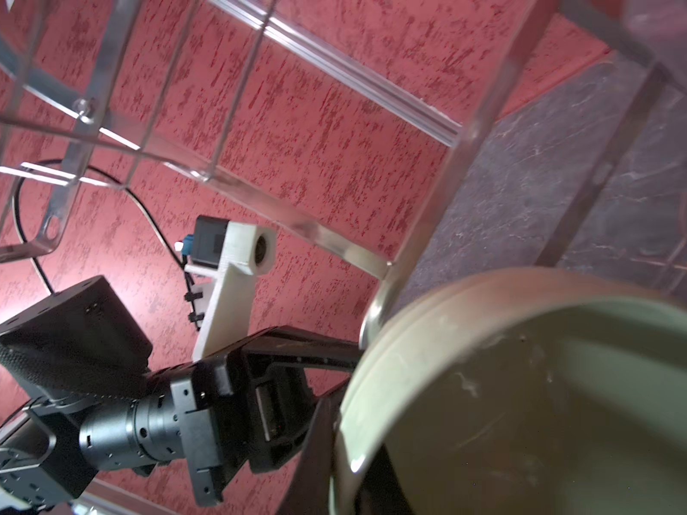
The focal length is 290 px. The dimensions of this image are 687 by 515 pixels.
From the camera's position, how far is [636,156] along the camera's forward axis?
0.747 feet

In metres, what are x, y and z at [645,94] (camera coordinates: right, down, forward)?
(0.254, -0.129, 0.245)

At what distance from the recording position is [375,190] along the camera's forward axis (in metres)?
0.660

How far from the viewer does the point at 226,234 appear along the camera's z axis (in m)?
0.185

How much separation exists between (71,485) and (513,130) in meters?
0.594

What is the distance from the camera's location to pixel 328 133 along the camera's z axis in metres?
0.641

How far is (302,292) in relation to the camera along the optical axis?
66.0 centimetres

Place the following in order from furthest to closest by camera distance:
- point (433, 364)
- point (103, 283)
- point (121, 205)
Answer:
point (121, 205) → point (103, 283) → point (433, 364)

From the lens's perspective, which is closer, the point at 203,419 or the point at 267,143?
the point at 203,419

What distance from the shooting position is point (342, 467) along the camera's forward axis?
6.7 cm

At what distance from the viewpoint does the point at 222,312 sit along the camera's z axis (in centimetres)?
18.6

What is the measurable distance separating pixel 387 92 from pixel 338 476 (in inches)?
26.38

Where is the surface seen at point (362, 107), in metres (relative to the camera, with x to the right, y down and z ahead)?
(0.042, -0.316, 0.644)

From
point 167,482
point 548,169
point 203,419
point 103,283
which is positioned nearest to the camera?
point 203,419

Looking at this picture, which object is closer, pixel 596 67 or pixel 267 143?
pixel 596 67

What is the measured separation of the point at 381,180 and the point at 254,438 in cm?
57.6

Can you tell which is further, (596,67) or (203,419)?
(596,67)

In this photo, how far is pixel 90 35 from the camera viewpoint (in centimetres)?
58.0

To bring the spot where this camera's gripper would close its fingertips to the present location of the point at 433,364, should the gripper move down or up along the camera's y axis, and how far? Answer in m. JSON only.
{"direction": "up", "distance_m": 0.026}

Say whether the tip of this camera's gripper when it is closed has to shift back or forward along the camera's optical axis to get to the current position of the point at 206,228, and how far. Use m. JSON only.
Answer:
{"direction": "forward", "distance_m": 0.093}

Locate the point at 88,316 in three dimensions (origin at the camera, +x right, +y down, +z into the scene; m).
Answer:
(-0.158, 0.034, 0.177)

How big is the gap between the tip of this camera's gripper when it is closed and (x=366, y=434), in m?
0.033

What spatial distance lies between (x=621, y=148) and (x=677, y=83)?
0.050m

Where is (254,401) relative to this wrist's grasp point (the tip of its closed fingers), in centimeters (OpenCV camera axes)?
(-4.9, 2.9, 7.3)

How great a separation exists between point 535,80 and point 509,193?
0.178 meters

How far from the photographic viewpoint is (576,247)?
0.244m

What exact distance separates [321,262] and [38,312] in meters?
0.508
